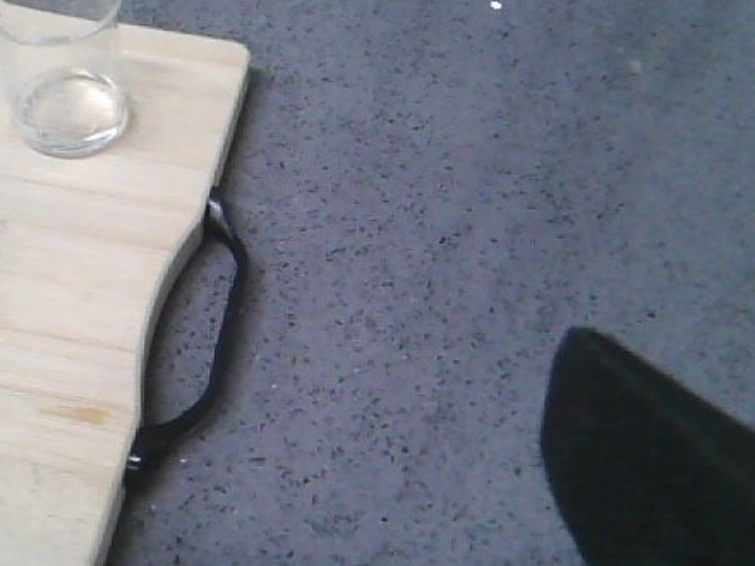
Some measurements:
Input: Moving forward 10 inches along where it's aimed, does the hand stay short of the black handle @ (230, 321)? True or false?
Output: False.
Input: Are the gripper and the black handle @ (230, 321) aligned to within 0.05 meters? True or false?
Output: False.
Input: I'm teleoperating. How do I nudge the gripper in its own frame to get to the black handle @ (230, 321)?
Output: 0.3 inches left; 3.0 inches down; 5.7 inches forward.
